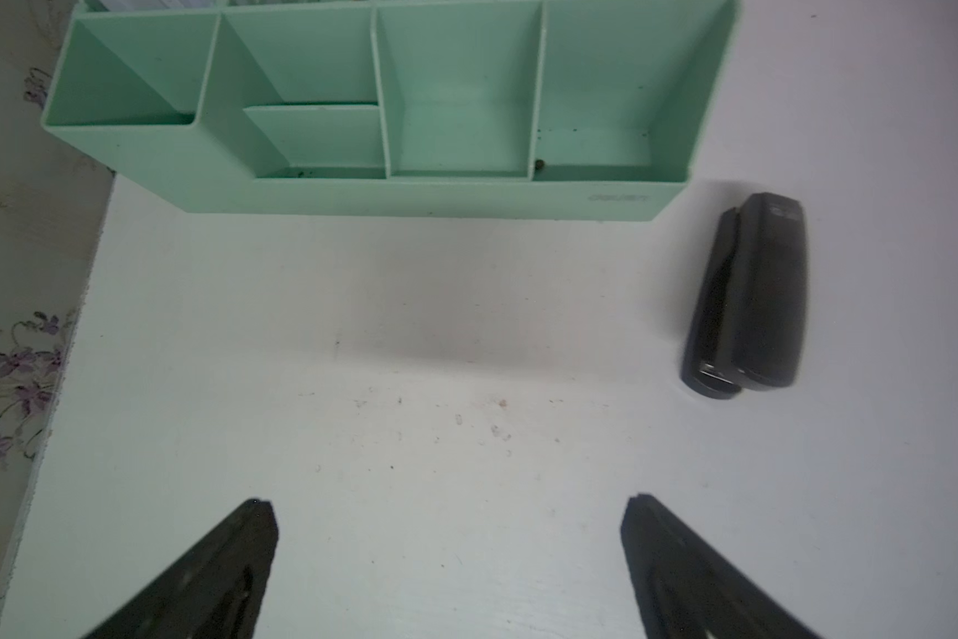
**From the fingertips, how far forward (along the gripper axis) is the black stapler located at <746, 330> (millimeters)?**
91mm or so.

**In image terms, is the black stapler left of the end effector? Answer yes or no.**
no

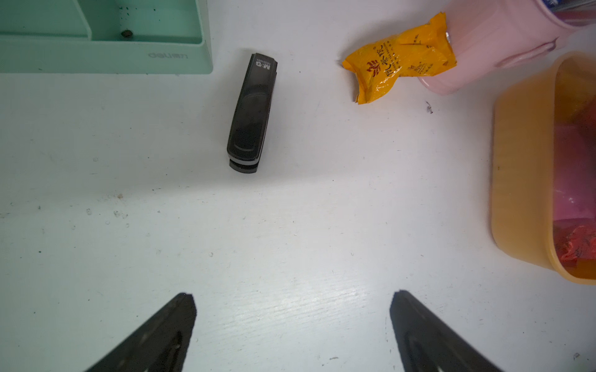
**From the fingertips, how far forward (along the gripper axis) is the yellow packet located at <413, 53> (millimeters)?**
186mm or so.

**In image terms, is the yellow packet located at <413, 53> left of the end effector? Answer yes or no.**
no

